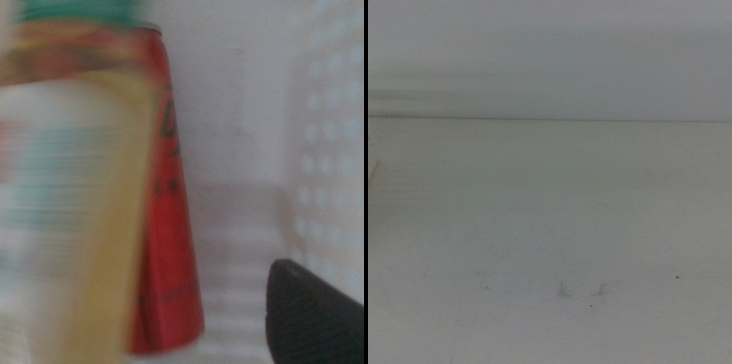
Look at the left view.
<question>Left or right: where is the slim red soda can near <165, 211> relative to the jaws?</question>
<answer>I'm going with right.</answer>
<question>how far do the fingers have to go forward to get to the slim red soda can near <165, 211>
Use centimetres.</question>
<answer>Roughly 8.4 centimetres.</answer>
